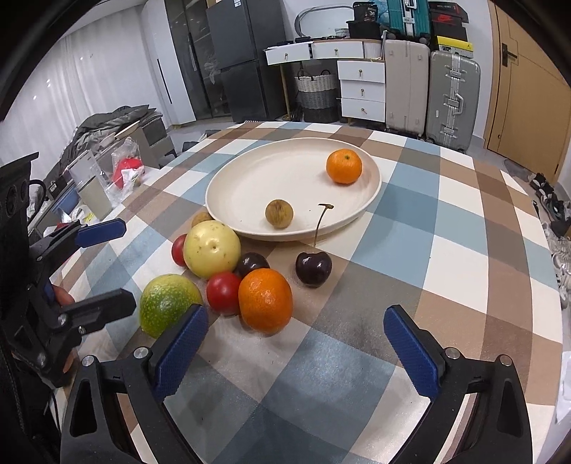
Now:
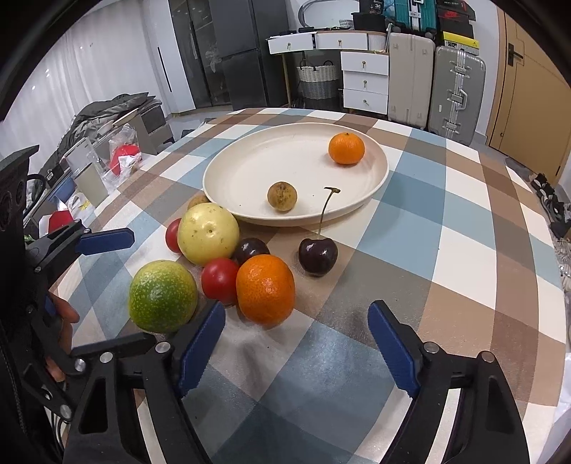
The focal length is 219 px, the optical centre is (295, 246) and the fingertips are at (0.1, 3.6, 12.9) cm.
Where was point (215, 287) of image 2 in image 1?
[219, 298]
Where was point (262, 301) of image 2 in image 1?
[262, 311]
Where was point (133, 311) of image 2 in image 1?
[144, 321]
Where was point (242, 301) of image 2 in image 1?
[244, 311]
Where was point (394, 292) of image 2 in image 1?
[387, 300]
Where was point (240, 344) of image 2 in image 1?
[243, 351]
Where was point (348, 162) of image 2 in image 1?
[346, 181]
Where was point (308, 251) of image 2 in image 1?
[304, 264]
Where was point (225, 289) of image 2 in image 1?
[228, 300]
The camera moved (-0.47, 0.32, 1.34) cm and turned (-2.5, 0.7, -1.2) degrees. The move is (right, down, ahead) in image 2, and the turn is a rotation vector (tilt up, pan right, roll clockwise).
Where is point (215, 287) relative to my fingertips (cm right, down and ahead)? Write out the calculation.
Same point in image 1: (219, 298)
Lens distortion: small
Corrected for the turn = (219, 298) rotated by (2.5, -0.7, 1.2) degrees = (216, 287)
Disparity in x = 216 - 215 = 1 px, too small to triangulate
Estimated depth ≈ 14.5 cm
Right of the camera ≈ -5.7 cm
Down from the camera ≈ 2.9 cm
From the fingertips = (right, down, depth) - fingertips = (-5.7, 2.9, 14.5) - (0.1, 3.6, 12.9) = (-5.8, -0.7, 1.6) cm
Between the fingers? no
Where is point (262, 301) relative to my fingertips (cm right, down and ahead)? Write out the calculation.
Same point in image 1: (262, 311)
Lens distortion: small
Corrected for the turn = (262, 311) rotated by (2.5, -0.7, 1.2) degrees = (258, 300)
Disparity in x = 258 - 262 = -4 px, too small to triangulate
Estimated depth ≈ 12.6 cm
Right of the camera = (x - centre x) × depth / focal length = (262 - 295) × 12.6 / 219 = -1.9 cm
Down from the camera = (y - centre y) × depth / focal length = (301 - 246) × 12.6 / 219 = 3.2 cm
From the fingertips = (right, down, depth) - fingertips = (-1.9, 3.2, 12.6) - (0.1, 3.6, 12.9) = (-2.0, -0.4, -0.3) cm
Between the fingers? maybe
